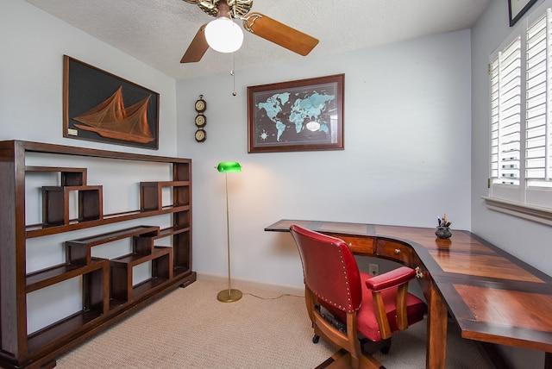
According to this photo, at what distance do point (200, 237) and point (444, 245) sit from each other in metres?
2.50

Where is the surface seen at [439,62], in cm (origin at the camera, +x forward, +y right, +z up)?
(216, 141, 105)

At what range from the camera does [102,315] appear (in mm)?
1992

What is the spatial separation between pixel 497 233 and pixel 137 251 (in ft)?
9.89

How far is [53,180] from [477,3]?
335 cm

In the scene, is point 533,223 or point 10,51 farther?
point 10,51

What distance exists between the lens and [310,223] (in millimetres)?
2396

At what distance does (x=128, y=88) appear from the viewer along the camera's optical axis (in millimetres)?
2492

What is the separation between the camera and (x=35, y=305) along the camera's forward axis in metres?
1.81

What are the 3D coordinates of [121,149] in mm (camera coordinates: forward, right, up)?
(2484, -1537, 347)

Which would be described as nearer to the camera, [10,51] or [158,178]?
[10,51]

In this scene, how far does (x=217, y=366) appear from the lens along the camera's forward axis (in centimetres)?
166

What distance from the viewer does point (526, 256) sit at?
51.7 inches

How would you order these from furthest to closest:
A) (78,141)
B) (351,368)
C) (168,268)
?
(168,268) → (78,141) → (351,368)

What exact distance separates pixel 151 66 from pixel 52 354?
2.68 m

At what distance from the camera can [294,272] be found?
2662 millimetres

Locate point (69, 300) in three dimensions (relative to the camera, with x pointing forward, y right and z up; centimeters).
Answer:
(203, -168, -94)

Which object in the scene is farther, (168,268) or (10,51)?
(168,268)

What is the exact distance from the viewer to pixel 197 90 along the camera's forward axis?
9.98 feet

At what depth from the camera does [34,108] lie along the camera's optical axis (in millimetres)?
1813

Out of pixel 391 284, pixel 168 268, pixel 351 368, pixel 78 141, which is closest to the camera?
pixel 391 284

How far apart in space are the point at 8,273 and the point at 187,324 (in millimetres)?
1248

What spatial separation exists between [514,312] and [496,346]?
50.2 inches
